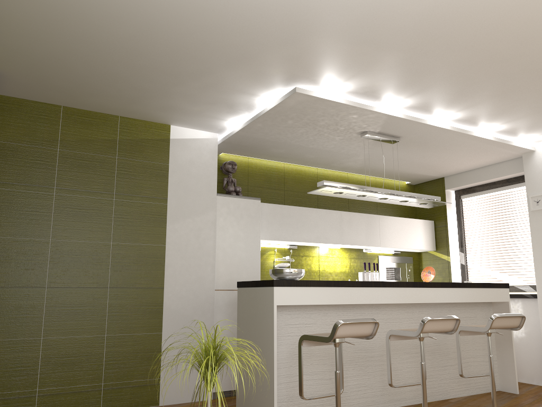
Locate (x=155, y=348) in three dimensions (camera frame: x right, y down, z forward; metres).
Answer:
(-1.09, 1.37, 4.44)

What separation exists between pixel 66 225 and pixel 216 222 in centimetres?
146

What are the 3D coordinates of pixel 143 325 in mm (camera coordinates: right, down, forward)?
(-1199, 1149, 4421)

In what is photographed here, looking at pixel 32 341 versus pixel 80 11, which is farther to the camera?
pixel 32 341

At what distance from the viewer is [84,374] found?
4106 mm

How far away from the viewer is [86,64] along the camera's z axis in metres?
3.60

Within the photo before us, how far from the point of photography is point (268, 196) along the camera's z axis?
5.89m

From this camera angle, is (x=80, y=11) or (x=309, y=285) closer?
(x=80, y=11)

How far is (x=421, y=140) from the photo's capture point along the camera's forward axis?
5.11 m

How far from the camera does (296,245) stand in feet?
19.5

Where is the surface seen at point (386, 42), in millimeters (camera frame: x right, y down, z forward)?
(810, -1126, 3289)

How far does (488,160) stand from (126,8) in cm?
477

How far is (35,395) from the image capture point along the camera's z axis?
390cm

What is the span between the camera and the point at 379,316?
4.39 m

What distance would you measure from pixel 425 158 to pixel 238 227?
2503mm

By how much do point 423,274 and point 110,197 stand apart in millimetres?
3441

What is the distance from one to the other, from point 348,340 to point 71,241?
104 inches

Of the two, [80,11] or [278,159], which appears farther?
[278,159]

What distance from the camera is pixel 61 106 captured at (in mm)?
4382

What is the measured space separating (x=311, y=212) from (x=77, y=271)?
109 inches

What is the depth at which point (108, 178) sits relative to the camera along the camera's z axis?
4.49 meters

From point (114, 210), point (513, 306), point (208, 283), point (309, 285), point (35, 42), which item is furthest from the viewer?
point (513, 306)

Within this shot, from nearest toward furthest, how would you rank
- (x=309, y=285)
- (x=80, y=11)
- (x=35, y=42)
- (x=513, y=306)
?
(x=80, y=11)
(x=35, y=42)
(x=309, y=285)
(x=513, y=306)
